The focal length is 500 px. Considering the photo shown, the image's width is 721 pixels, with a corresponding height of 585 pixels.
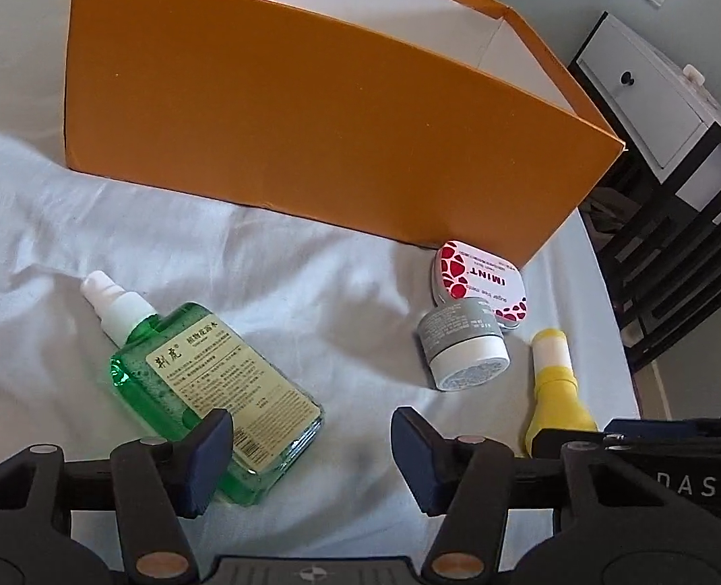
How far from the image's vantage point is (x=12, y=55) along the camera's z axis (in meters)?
0.283

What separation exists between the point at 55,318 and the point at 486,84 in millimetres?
228

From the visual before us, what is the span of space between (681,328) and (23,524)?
3.888 feet

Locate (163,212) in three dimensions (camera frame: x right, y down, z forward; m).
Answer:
(-0.105, -0.043, 0.254)

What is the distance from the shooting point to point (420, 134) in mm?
248

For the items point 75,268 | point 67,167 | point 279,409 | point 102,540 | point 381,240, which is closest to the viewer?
point 102,540

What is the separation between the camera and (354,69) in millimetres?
218

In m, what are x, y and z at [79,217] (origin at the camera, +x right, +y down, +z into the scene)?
(-0.143, -0.039, 0.229)

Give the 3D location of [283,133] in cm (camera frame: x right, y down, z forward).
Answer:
(-3.8, -8.0, 24.3)

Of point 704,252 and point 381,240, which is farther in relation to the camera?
point 704,252

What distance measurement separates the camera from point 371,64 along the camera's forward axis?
0.711 ft

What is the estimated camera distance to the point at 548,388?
0.256 m

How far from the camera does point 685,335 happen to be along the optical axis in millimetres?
996

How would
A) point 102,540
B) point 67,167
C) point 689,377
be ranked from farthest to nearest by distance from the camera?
point 689,377, point 67,167, point 102,540

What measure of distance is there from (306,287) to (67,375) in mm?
128

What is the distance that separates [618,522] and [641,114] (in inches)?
36.29

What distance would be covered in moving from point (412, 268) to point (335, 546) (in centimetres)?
17.0

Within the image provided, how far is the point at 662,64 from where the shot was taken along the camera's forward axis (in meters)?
0.737

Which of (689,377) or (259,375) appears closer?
(259,375)

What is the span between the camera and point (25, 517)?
2.31 inches

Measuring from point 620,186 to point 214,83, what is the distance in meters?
1.217

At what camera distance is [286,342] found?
0.237m

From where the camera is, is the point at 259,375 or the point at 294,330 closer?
the point at 259,375
